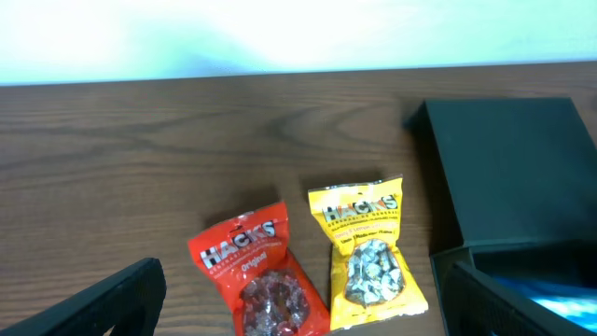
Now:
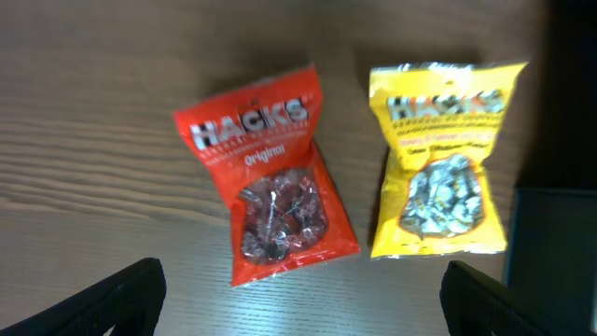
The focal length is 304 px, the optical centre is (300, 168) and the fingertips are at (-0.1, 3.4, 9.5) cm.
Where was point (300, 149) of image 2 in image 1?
[279, 255]
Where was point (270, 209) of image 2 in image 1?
[265, 303]
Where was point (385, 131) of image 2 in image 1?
[324, 229]
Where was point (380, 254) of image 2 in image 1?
[337, 327]
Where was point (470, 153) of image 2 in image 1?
[383, 238]
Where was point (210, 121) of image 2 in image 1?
[212, 246]
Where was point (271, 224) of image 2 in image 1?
[268, 314]
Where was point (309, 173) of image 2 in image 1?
[290, 273]
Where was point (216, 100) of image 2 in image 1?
[214, 229]
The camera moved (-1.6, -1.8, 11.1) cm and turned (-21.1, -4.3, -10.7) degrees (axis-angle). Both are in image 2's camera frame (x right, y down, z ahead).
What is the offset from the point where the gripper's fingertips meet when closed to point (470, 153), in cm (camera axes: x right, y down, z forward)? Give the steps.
Same point in image 1: (383, 238)
Lens distortion: small
Corrected for the turn = (383, 238) rotated by (21.1, 4.3, 10.7) degrees = (402, 142)
Parallax in x = 402 − 470 = -68 px
Pixels from centre = 402 − 300 = 102 px
Depth = (focal length × move right − pixels from centre × move ahead) / parallax = (304 × (-1.6) − 102 × 11.1) / (-68) = (-486.4 − 1132.2) / (-68) = -1618.6 / (-68) = 23.8 cm
Right of the camera = (x − centre x) × depth / focal length = (470 − 300) × 23.8 / 304 = 13.3 cm
Down from the camera = (y − centre y) × depth / focal length = (153 − 168) × 23.8 / 304 = -1.2 cm
From the fingertips = (right, down, depth) − fingertips = (13.3, -1.2, 23.8) − (-0.1, 3.4, 9.5) = (13.4, -4.6, 14.3) cm
Would the fingertips close on that exact spot? no
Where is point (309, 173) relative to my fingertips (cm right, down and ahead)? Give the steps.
Same point in image 1: (290, 273)
Lens distortion: small
Corrected for the turn = (290, 273) rotated by (21.1, 4.3, 10.7) degrees = (305, 156)
Parallax in y = 156 − 173 = -17 px
Pixels from centre = 156 − 168 = -12 px
Depth = (focal length × move down − pixels from centre × move ahead) / parallax = (304 × (-1.8) − (-12) × 11.1) / (-17) = (-547.2 − (-133.2)) / (-17) = -414 / (-17) = 24.4 cm
Right of the camera = (x − centre x) × depth / focal length = (309 − 300) × 24.4 / 304 = 0.7 cm
Down from the camera = (y − centre y) × depth / focal length = (173 − 168) × 24.4 / 304 = 0.4 cm
From the fingertips = (right, down, depth) − fingertips = (0.7, 0.4, 24.4) − (-0.1, 3.4, 9.5) = (0.8, -3.0, 14.9) cm
Would the fingertips close on that exact spot? no
